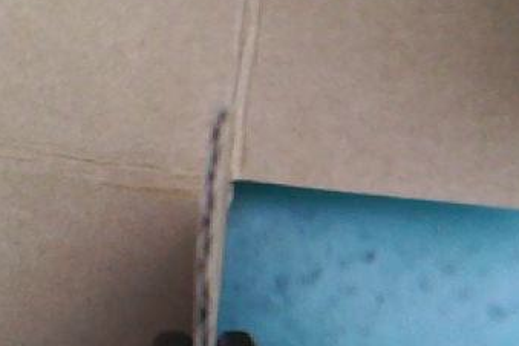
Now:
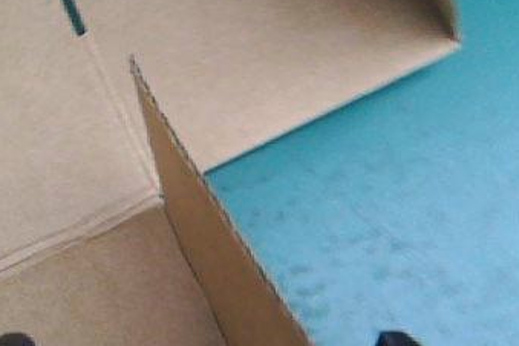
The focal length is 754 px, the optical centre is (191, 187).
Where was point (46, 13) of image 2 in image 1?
out of view
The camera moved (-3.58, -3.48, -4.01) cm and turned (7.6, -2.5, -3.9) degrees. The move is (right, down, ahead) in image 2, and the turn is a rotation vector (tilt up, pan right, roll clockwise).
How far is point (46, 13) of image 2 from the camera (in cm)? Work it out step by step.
In image 1: out of view, so can't triangulate
Estimated depth ≈ 25.2 cm
